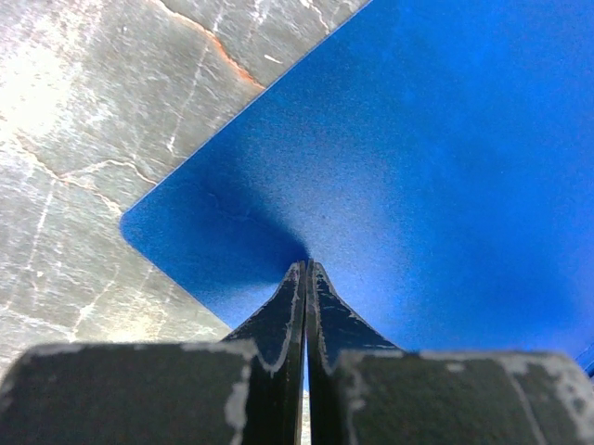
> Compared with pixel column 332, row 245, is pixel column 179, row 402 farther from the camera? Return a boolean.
false
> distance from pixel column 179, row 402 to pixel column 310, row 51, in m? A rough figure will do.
0.12
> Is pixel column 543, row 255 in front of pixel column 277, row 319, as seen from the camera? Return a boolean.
false
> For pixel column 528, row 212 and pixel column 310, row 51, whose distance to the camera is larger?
pixel column 528, row 212
